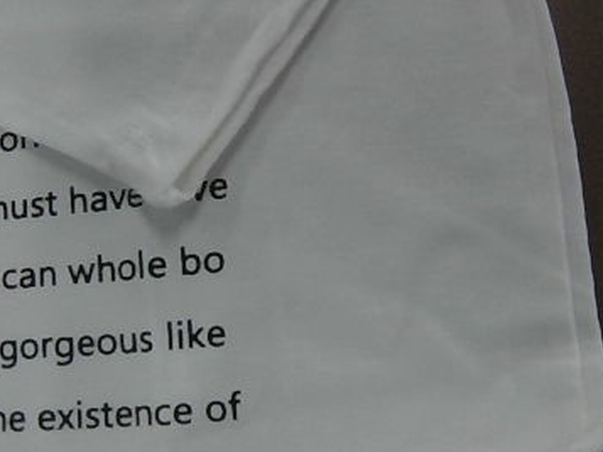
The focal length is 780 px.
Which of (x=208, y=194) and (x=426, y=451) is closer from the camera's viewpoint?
(x=426, y=451)

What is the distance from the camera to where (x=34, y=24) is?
0.25 m

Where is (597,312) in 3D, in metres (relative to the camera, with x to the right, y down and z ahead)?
(0.082, 0.024, 0.215)

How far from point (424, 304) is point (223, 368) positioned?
2.45 inches

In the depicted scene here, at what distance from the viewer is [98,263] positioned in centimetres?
24.1

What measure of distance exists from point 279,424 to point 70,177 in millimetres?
101

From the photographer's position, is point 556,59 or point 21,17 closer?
point 556,59

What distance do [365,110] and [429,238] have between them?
0.04 metres

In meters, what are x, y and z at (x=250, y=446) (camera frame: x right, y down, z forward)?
(-0.015, 0.065, 0.227)

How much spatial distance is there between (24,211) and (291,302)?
90mm

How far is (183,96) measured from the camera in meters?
0.24

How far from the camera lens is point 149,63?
0.24 metres

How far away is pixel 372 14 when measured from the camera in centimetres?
23.5

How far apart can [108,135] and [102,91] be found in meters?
0.01

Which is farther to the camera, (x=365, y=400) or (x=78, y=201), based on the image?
(x=78, y=201)

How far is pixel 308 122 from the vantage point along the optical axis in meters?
0.23

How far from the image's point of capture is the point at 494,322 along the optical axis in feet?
0.72

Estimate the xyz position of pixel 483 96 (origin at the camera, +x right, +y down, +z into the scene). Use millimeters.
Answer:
(53, -37, 226)

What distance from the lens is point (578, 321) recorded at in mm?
215

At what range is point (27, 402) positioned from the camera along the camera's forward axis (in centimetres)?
24.0

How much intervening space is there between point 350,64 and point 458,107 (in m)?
0.04
